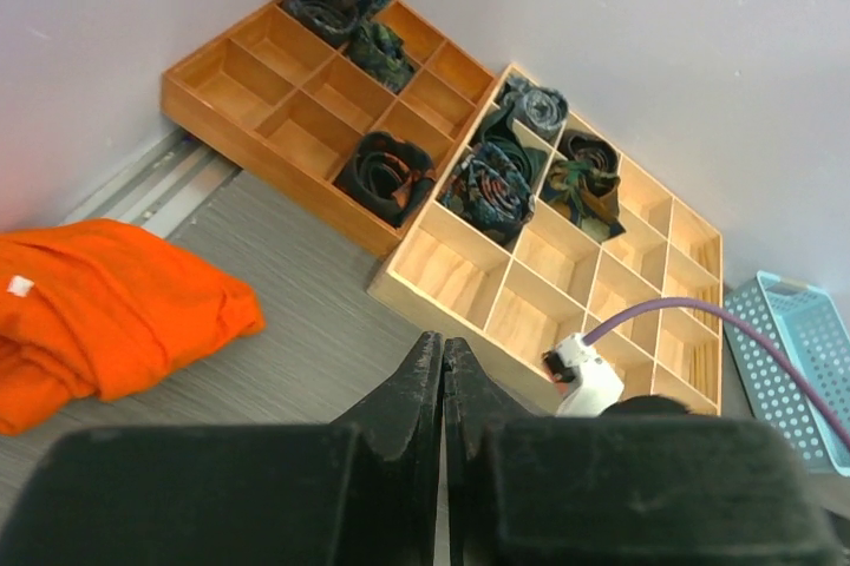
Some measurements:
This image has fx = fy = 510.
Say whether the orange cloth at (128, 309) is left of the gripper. yes
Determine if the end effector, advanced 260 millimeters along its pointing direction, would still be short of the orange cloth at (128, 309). no
